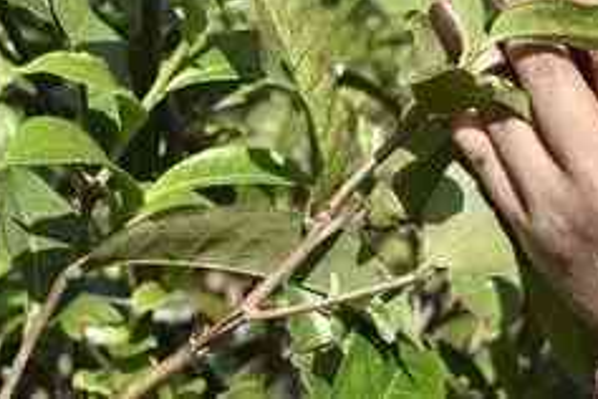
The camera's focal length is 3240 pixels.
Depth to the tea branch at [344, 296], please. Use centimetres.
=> 132.2 cm
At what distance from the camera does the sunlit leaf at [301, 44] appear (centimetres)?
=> 131.5 cm
